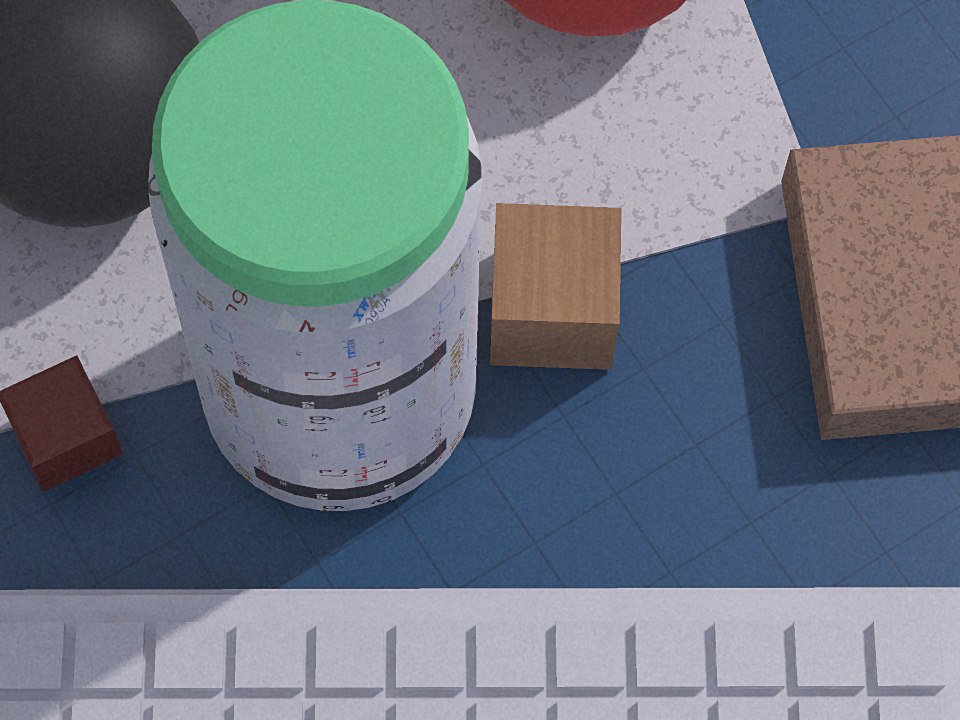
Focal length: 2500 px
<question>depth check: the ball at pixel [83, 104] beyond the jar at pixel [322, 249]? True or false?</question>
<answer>True.</answer>
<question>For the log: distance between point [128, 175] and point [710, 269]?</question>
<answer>~15.3 centimetres.</answer>
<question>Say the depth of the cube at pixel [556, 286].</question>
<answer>~61.0 centimetres.</answer>
